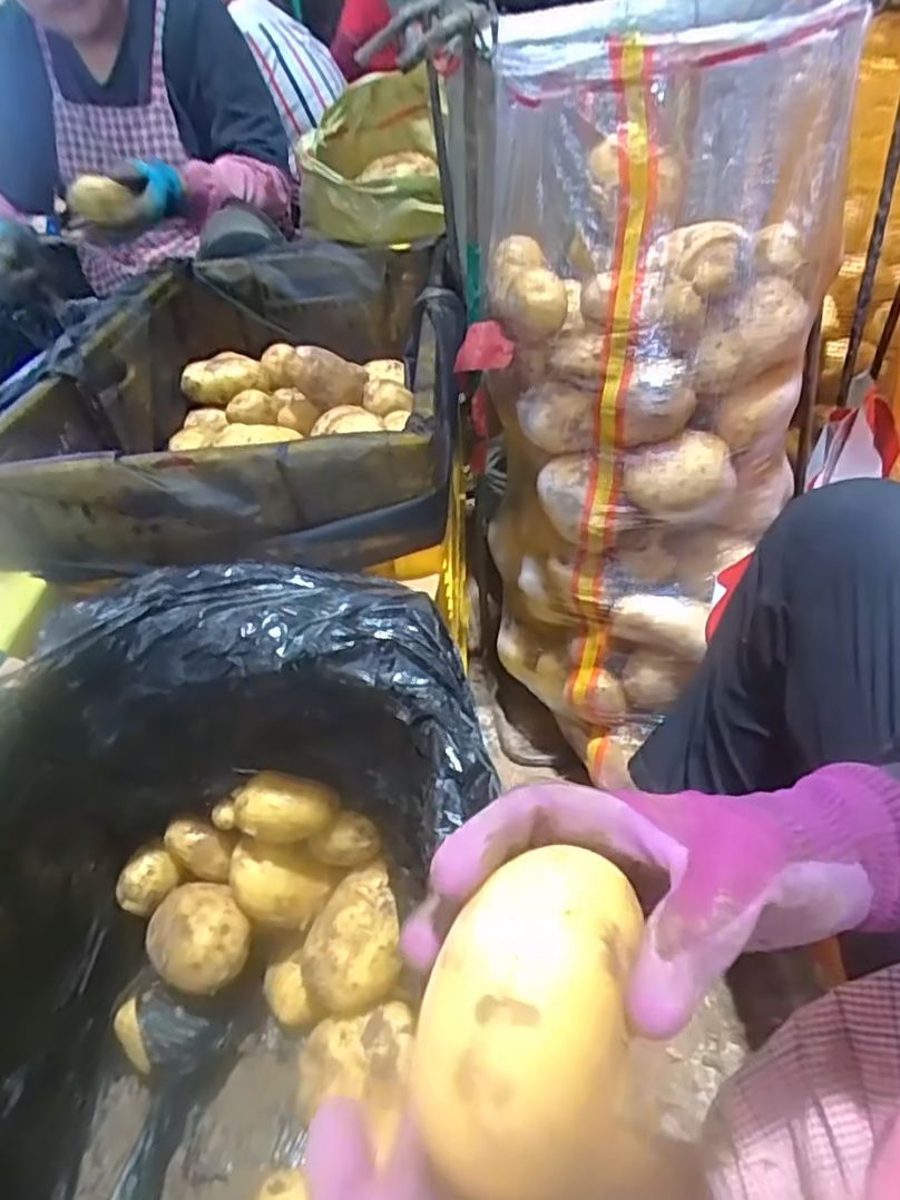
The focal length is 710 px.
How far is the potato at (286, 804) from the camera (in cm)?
57.1
